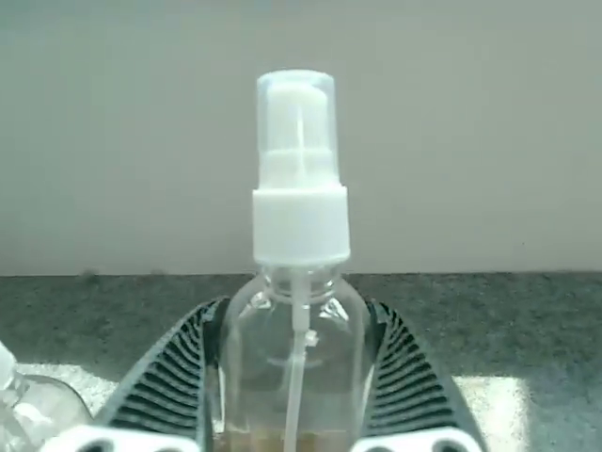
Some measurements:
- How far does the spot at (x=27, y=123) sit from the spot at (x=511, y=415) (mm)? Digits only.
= 362
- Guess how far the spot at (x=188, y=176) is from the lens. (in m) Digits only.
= 0.311
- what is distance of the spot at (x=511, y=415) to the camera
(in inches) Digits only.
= 8.4
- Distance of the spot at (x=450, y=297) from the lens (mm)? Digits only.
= 297
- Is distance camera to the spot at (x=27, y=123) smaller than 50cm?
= yes
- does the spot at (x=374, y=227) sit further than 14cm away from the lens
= yes
